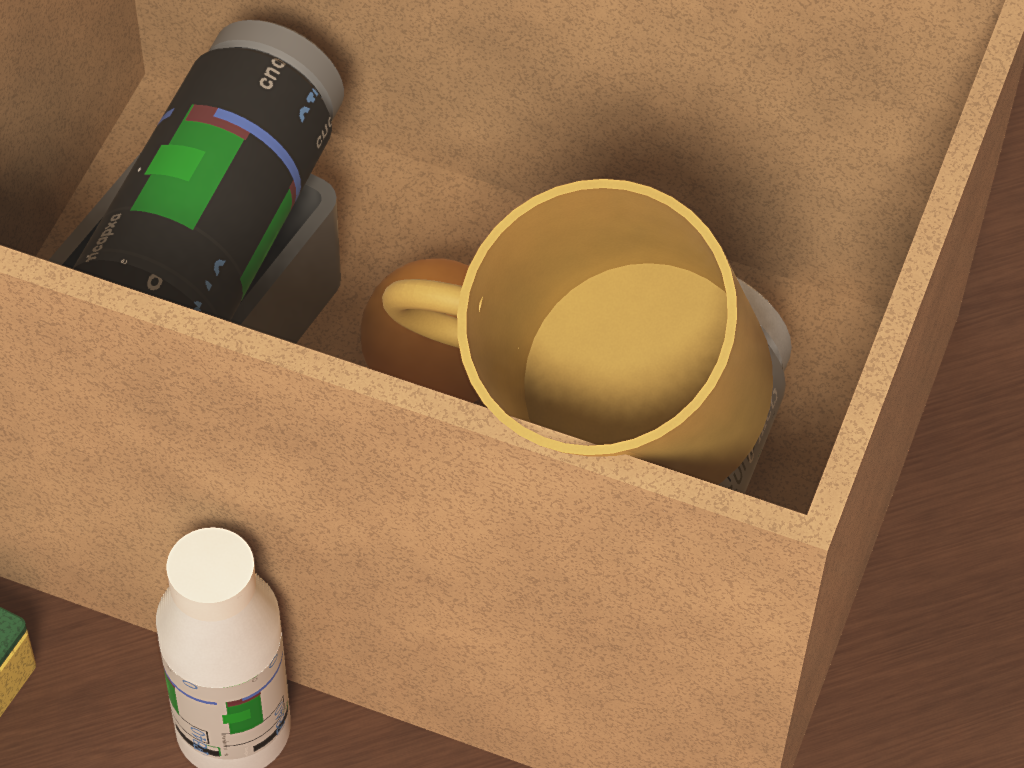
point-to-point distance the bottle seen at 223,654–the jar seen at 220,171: 19.4 centimeters
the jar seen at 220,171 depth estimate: 107.0 centimeters
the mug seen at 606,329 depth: 98.4 centimeters
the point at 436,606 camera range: 99.0 centimeters
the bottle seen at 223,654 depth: 98.6 centimeters
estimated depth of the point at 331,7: 115.8 centimeters
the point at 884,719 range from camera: 107.9 centimeters
